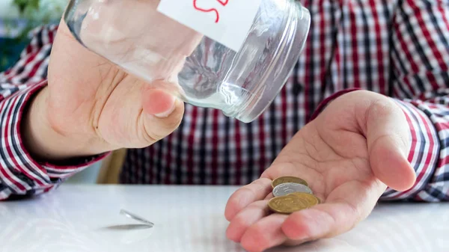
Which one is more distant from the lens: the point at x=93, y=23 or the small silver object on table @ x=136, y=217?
The small silver object on table @ x=136, y=217.
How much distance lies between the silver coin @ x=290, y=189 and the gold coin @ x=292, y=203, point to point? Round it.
2 centimetres.
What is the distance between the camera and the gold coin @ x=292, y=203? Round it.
35 centimetres.
